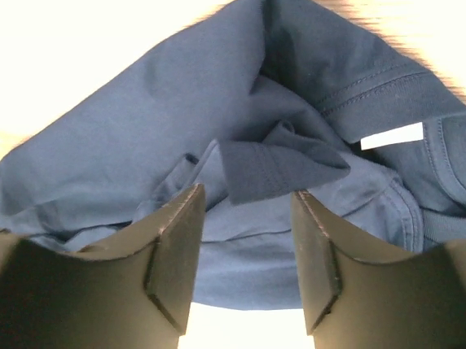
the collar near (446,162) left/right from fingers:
Right by 111 millimetres
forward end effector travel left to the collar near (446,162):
28 millimetres
